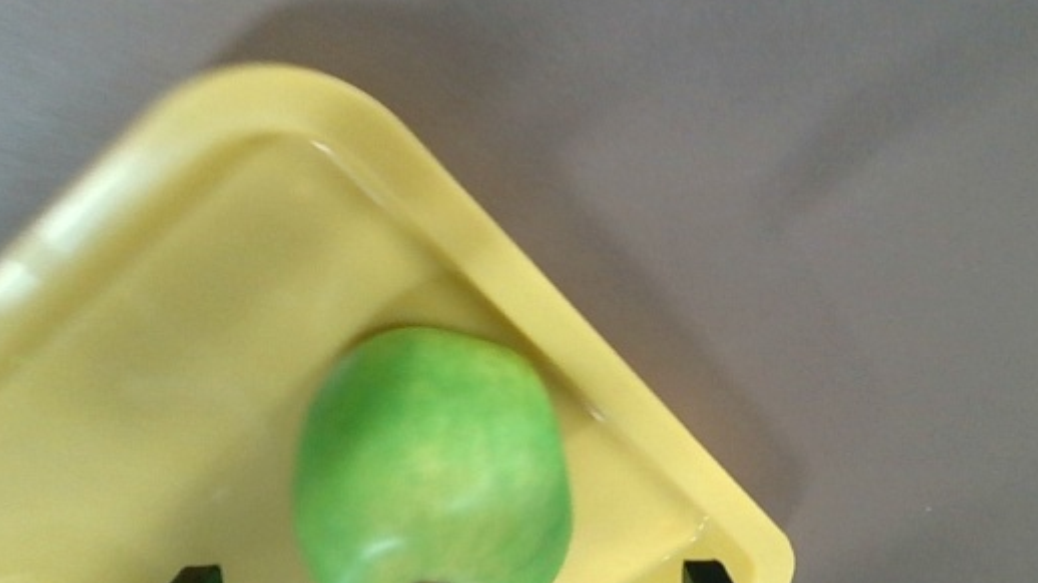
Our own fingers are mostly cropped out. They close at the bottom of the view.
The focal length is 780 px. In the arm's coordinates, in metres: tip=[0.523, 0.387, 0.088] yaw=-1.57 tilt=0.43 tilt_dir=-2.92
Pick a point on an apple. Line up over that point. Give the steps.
Apple: at (433, 483)
Where the gripper would land: (448, 487)
Error right in the image ≈ -0.004 m
Error up in the image ≈ 0.001 m
Image right, in the arm's axes = (cos(yaw), sin(yaw)) = (cos(-1.57), sin(-1.57)) = (0.001, -1.000)
Image up, in the arm's axes = (-sin(yaw), cos(yaw)) = (1.000, 0.001)
Move = error right × image right + error up × image up = -0.004 × (0.001, -1.000) + 0.001 × (1.000, 0.001) = (0.001, 0.004) m
New position = tip + move = (0.523, 0.387) + (0.001, 0.004) = (0.524, 0.391) m
Distance to move = √(0.001² + 0.004²) = 0.004 m
Lined up before the move (within 0.02 m)? 0.004 < 0.02, so yes
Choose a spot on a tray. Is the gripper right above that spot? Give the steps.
Tray: at (101, 233)
Where the gripper would land: (448, 487)
Error right in the image ≈ -0.078 m
Error up in the image ≈ 0.056 m
Image right, in the arm's axes = (cos(yaw), sin(yaw)) = (cos(-1.57), sin(-1.57)) = (0.001, -1.000)
Image up, in the arm's axes = (-sin(yaw), cos(yaw)) = (1.000, 0.001)
Move = error right × image right + error up × image up = -0.078 × (0.001, -1.000) + 0.056 × (1.000, 0.001) = (0.056, 0.078) m
New position = tip + move = (0.523, 0.387) + (0.056, 0.078) = (0.579, 0.465) m
Distance to move = √(0.056² + 0.078²) = 0.096 m
Lined up (within 0.02 m)? 0.096 ≥ 0.02, so no
